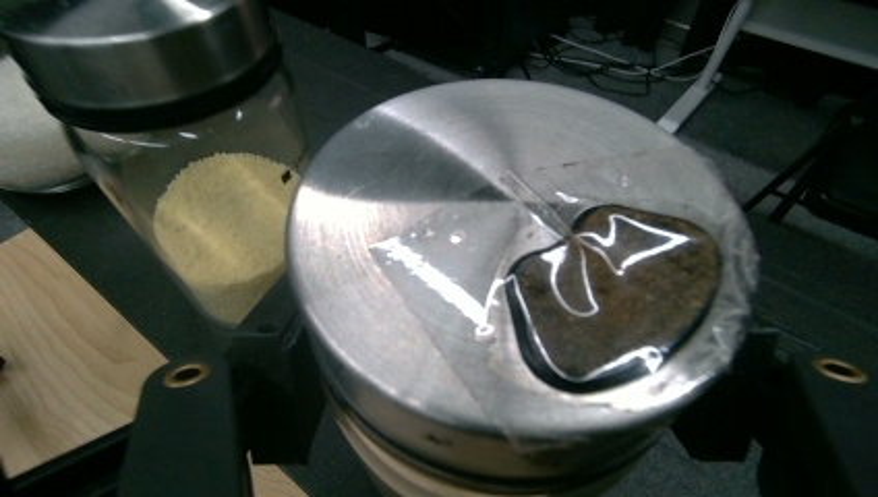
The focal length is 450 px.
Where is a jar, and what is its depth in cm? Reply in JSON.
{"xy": [160, 75], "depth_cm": 9.6}
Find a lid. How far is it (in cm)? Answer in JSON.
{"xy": [135, 65], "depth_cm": 9.3}
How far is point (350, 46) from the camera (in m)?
0.291
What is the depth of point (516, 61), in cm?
189.1
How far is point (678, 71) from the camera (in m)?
1.845
